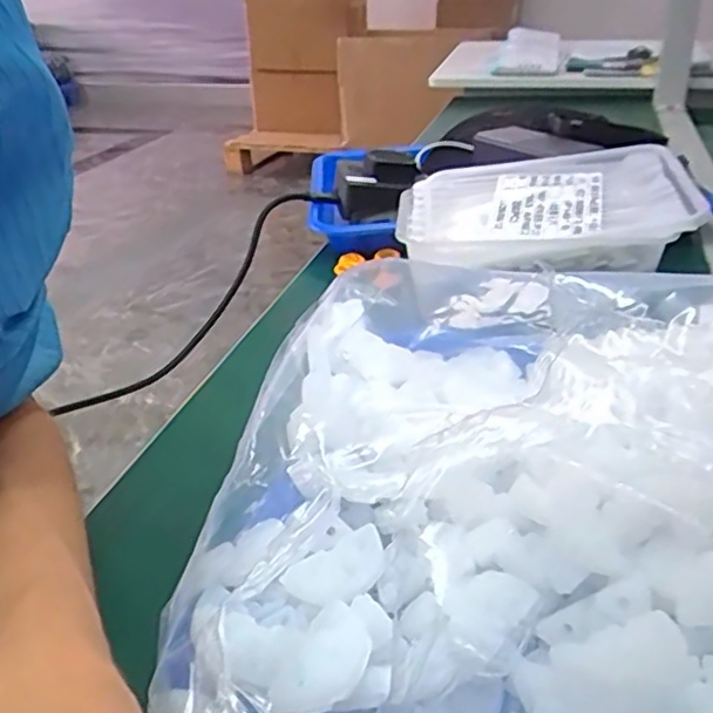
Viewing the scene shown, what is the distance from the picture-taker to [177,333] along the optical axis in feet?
6.462

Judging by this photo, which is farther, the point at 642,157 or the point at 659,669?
the point at 642,157

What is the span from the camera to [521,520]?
10.11 inches

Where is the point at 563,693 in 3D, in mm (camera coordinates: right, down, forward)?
(61, 99, 216)

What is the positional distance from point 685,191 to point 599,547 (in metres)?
0.296

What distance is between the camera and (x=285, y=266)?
2.399m

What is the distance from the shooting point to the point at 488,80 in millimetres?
1104

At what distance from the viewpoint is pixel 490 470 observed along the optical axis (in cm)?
26.8

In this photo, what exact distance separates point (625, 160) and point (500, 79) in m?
0.641

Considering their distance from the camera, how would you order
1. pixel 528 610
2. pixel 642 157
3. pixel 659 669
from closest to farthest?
pixel 659 669 → pixel 528 610 → pixel 642 157

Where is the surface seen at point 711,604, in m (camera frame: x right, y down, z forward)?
(0.104, 0.072, 0.215)

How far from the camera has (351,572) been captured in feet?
0.822

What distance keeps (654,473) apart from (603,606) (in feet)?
0.153

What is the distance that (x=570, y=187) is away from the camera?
48.8 centimetres

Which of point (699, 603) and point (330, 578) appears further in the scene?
point (330, 578)

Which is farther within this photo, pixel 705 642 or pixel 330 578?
pixel 330 578

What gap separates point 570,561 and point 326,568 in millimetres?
82

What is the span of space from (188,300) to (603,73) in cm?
133.9

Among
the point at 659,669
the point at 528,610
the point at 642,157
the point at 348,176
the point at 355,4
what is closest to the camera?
the point at 659,669

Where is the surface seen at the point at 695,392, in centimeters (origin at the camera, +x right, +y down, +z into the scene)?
(11.2, 1.2, 24.3)

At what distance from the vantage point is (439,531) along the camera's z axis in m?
0.264

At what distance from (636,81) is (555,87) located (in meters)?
0.111

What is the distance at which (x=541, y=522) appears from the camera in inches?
10.05
